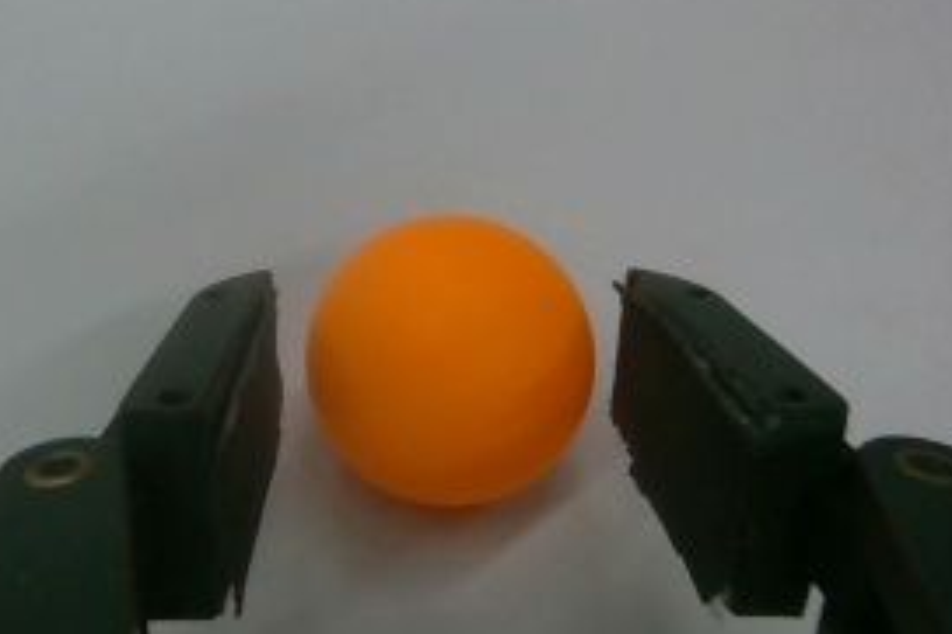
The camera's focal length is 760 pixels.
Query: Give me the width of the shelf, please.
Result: This photo doesn't show any shelf.
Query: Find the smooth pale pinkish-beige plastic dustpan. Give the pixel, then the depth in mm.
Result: I can't spot any smooth pale pinkish-beige plastic dustpan.
